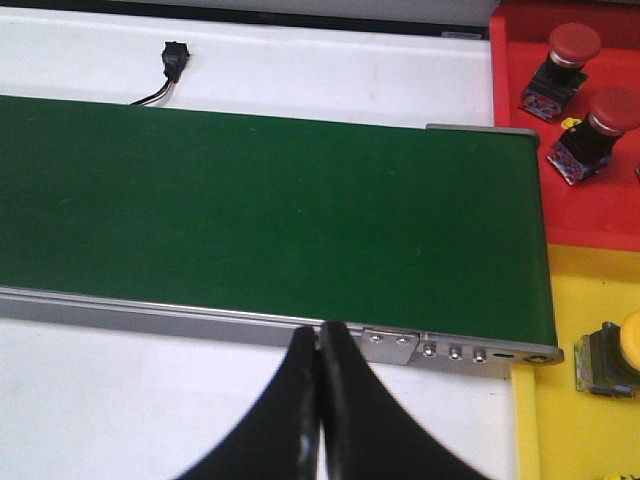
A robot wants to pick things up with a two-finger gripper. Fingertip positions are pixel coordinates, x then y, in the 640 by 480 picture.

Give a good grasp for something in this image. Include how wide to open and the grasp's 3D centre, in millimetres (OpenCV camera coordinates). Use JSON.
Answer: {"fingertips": [[526, 55], [598, 82]], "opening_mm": 59, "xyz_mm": [199, -130, 403]}

